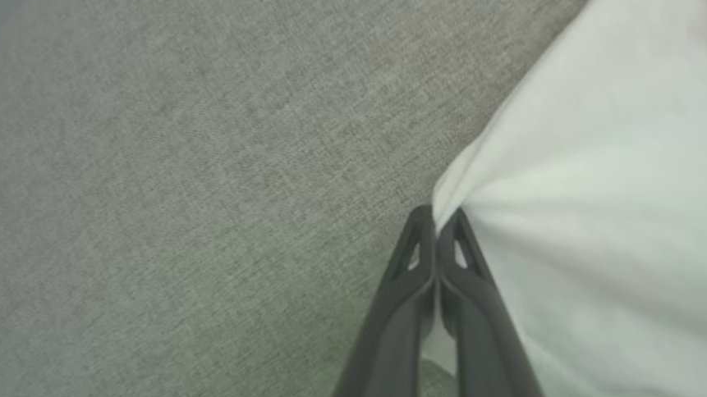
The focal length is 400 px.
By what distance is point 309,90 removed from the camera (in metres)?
0.129

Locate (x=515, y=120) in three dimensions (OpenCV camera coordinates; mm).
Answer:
(43, -21, 100)

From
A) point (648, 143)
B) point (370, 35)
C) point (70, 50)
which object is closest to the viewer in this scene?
point (648, 143)

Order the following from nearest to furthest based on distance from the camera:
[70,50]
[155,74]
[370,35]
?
1. [370,35]
2. [155,74]
3. [70,50]

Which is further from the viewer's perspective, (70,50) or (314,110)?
(70,50)

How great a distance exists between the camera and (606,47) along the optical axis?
9.4cm

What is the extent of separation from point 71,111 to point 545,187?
174 millimetres

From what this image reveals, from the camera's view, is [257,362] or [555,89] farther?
[257,362]

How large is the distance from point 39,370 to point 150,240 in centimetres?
7.5

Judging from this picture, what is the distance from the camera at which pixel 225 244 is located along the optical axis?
5.44 inches

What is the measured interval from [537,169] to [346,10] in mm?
77

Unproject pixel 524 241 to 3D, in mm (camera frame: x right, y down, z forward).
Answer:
(45, 11, 100)

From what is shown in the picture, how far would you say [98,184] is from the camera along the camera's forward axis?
0.160 m

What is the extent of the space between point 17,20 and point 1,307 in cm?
12.3

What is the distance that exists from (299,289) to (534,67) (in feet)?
0.311

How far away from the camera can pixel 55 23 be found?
18.0 centimetres

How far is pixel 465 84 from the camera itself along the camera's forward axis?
111mm

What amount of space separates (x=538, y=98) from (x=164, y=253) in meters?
0.129

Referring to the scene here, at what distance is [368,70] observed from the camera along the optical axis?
122 mm

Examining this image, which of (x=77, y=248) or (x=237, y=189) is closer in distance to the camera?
(x=237, y=189)

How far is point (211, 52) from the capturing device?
144mm

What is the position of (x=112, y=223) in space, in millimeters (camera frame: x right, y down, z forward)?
(-84, 9, 156)

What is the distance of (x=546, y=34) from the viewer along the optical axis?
0.103 m
